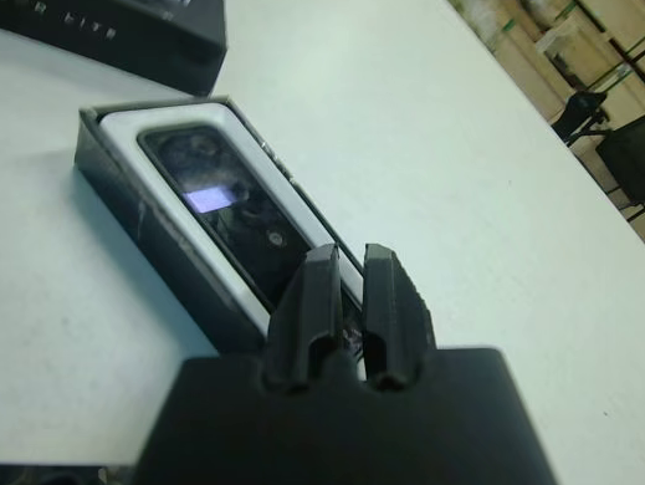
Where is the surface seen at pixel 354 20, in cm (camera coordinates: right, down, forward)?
(2.6, -17.6, 30.7)

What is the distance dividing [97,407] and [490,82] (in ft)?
1.64

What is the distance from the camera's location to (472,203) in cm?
25.0

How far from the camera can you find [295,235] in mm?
115

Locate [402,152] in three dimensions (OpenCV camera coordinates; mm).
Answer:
(50, -56, 233)

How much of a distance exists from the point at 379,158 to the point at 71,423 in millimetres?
182

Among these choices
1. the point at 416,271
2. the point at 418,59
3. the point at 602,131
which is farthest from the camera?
the point at 602,131

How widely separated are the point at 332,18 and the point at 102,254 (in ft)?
0.83

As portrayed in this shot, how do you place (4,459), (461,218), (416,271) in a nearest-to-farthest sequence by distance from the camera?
(4,459), (416,271), (461,218)

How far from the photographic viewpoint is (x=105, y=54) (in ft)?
0.45

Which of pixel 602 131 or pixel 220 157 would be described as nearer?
pixel 220 157

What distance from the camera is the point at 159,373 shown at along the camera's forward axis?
0.313ft

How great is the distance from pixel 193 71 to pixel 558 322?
24.7cm

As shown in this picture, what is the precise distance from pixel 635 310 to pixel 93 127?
425 millimetres

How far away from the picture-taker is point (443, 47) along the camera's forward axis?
41.0 centimetres

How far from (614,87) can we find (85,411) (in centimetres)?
286.0

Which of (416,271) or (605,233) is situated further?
(605,233)

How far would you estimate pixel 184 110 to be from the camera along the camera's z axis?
0.12 m

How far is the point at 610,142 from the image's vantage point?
193.9cm

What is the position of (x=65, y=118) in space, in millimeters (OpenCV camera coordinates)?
(-79, -38, 122)

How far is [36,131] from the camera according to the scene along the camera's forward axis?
114 mm

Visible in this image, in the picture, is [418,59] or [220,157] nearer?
[220,157]

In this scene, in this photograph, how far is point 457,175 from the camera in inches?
10.23
